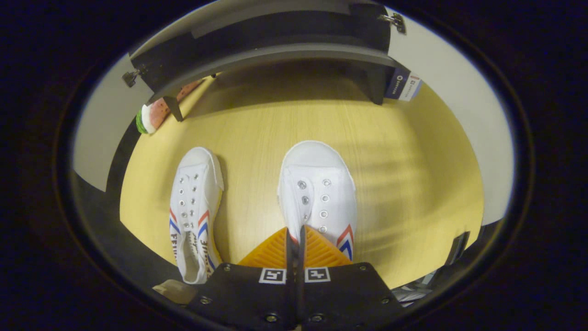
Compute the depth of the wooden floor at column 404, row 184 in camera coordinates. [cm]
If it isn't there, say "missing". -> 16.9 centimetres
